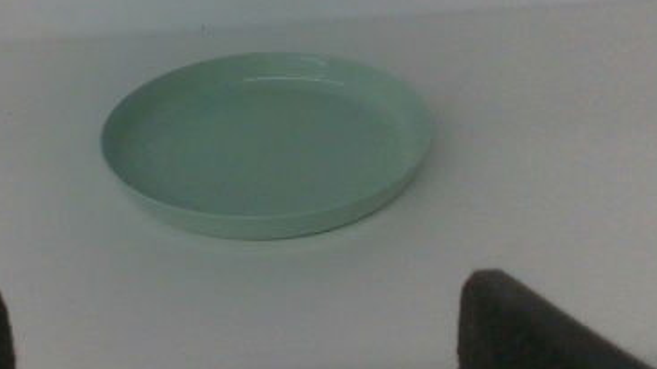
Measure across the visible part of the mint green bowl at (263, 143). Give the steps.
True span ≈ 18.5 cm
Edge pixels: (103, 145), (427, 145)
Span in the image = 427 − 103 = 324 px
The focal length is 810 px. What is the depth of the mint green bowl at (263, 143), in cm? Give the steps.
Depth = focal length × true span ÷ span in the image = 810 × 18.5 ÷ 324 = 46.2 cm
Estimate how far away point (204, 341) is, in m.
0.349
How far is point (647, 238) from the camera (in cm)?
38.4
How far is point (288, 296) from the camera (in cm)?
36.9
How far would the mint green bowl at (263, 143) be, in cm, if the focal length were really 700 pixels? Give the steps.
Depth = focal length × true span ÷ span in the image = 700 × 18.5 ÷ 324 = 40.0 cm
